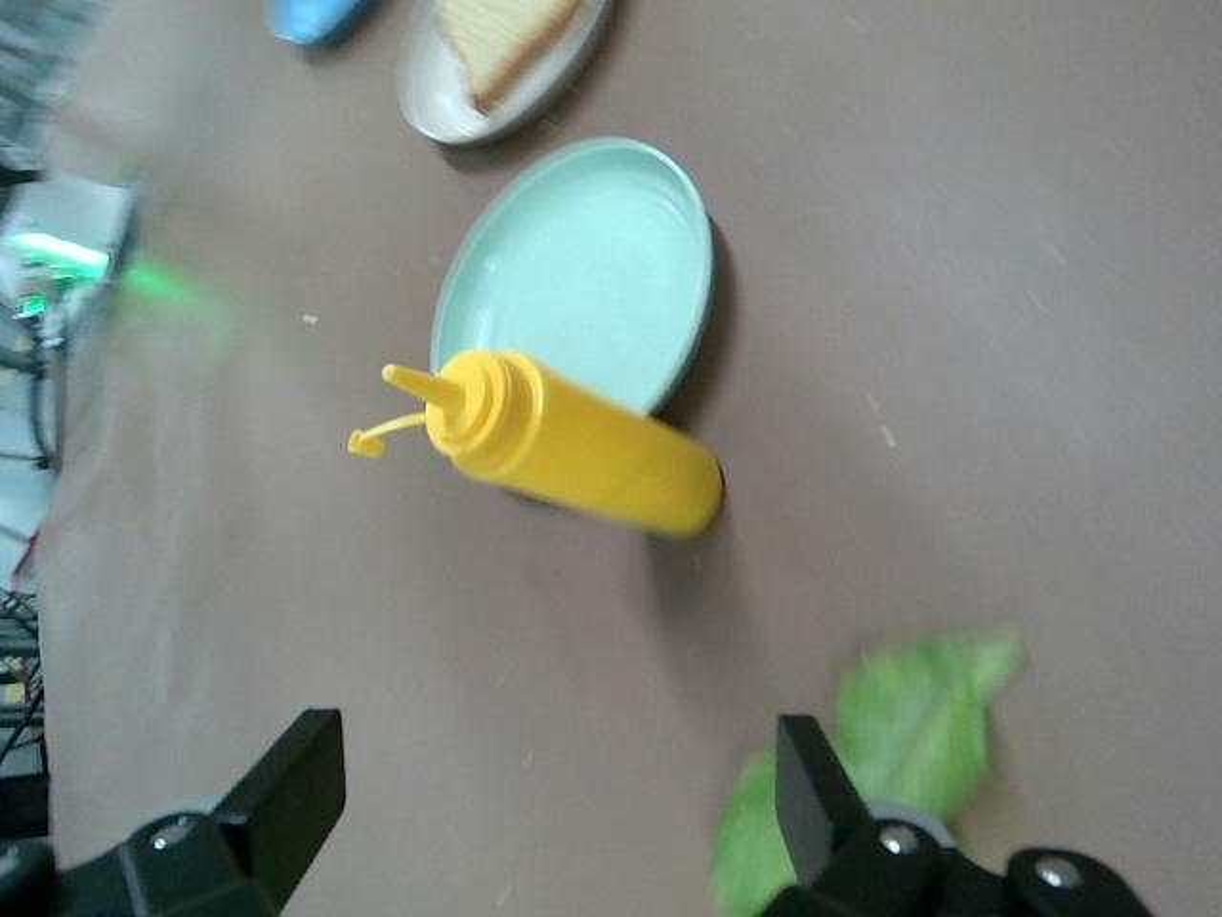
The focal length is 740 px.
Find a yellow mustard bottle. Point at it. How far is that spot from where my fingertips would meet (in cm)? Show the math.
Where the fingertips would meet: at (566, 730), depth ≈ 16.4 cm
Yellow mustard bottle: at (520, 428), depth ≈ 24.9 cm
Forward = object depth − fingertip depth = 24.9 − 16.4 = 8.5 cm
Right of the fingertips ≈ -2.1 cm
Down from the fingertips ≈ -7.1 cm
Distance = √(forward² + right² + down²) = √(8.5² + (-2.1)² + (-7.1)²) = 11.3 cm
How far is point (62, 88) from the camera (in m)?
1.340
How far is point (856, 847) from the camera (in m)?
0.103
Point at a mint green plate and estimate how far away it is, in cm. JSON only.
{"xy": [583, 268], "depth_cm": 43.9}
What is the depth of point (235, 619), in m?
0.581
